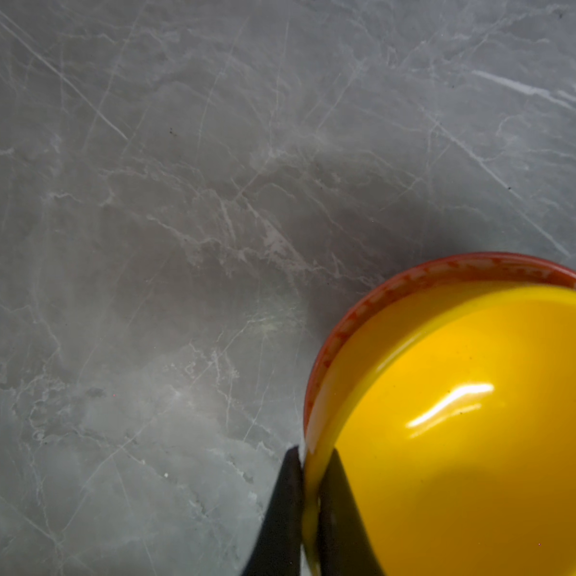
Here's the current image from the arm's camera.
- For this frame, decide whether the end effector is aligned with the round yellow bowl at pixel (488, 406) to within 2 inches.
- No
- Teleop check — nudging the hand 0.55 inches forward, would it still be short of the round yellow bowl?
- Yes
